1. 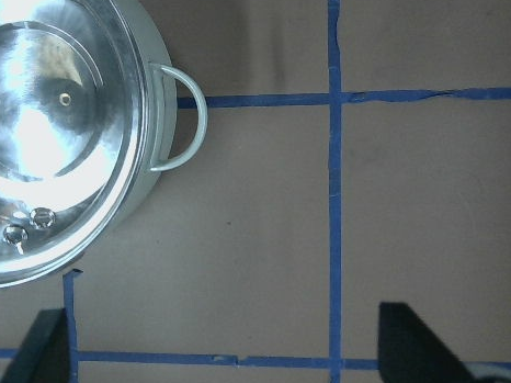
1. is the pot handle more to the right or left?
left
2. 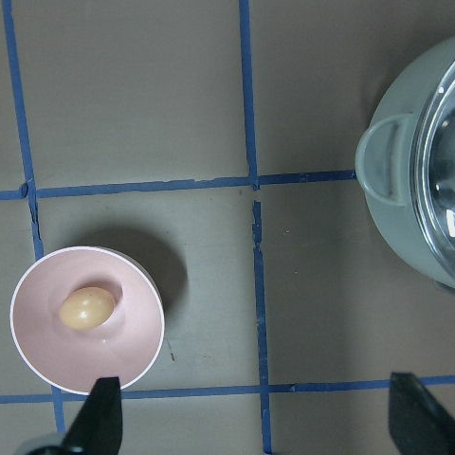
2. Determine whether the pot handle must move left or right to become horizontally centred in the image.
left
